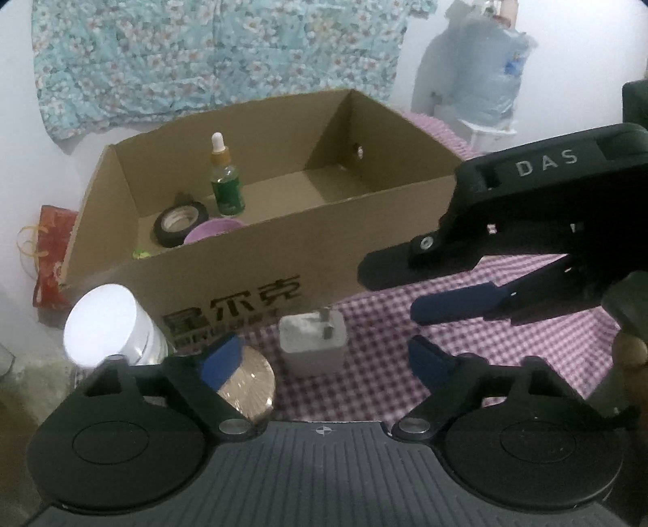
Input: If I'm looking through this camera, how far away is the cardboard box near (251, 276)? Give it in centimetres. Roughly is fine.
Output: 18 centimetres
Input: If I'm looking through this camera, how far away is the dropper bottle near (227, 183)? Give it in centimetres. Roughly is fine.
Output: 28 centimetres
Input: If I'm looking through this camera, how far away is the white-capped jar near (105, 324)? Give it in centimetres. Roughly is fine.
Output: 11 centimetres
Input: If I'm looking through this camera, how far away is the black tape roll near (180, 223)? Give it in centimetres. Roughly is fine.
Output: 30 centimetres
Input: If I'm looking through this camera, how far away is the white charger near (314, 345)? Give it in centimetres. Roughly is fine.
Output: 17 centimetres
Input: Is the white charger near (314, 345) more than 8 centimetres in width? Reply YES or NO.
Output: NO
